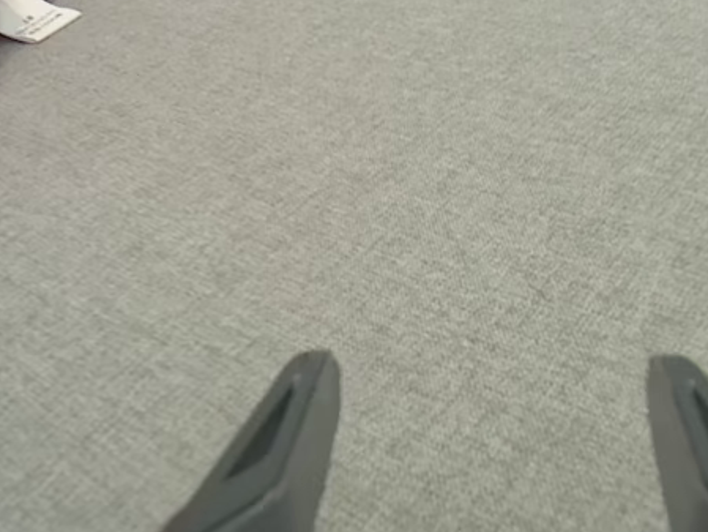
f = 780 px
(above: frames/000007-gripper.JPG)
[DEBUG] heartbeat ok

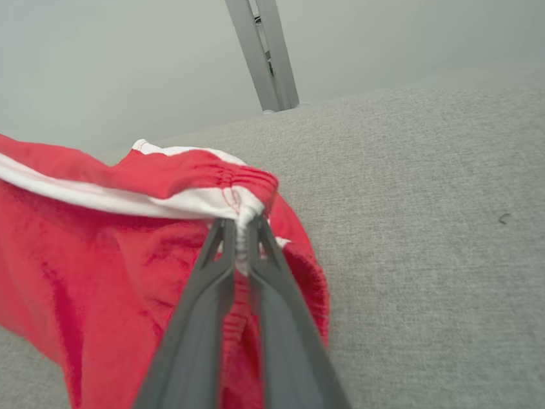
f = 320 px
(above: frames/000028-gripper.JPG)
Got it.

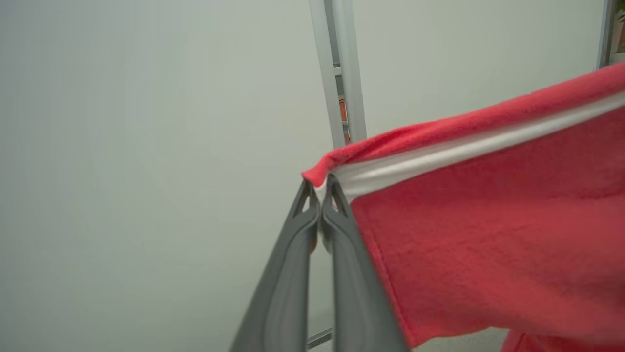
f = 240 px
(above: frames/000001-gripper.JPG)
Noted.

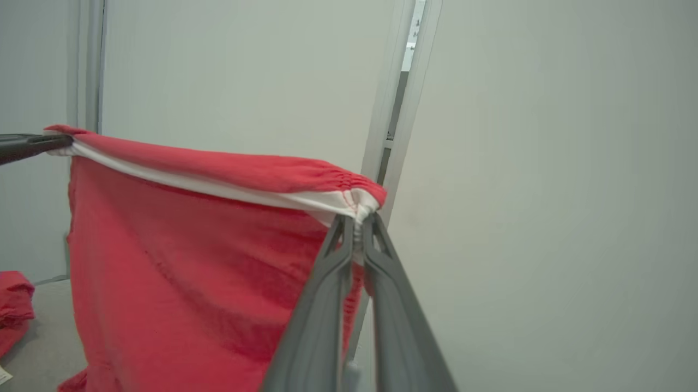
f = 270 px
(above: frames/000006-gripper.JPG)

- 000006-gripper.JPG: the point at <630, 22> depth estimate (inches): 14.7
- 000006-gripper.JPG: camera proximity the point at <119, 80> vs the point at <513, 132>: point at <513, 132>
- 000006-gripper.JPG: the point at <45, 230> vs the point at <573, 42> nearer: point at <573, 42>
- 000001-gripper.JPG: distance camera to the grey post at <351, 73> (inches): 20.1
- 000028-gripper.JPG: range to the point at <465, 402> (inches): 4.7
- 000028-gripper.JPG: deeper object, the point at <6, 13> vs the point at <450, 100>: point at <6, 13>
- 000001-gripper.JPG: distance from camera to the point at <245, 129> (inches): 18.7
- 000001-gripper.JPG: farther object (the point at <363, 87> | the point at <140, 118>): point at <363, 87>
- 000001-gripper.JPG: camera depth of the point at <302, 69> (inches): 18.7
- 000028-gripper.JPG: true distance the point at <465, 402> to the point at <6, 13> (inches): 34.7
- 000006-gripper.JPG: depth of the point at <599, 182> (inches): 17.1
